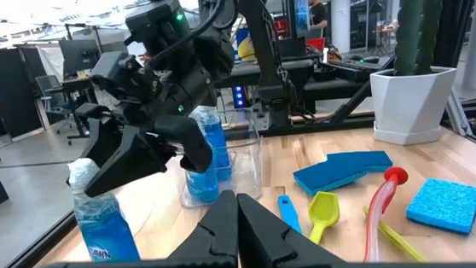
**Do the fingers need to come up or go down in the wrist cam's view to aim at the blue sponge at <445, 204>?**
down

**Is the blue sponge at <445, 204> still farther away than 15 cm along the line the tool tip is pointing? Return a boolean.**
True

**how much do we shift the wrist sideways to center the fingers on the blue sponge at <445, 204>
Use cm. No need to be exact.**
right 28

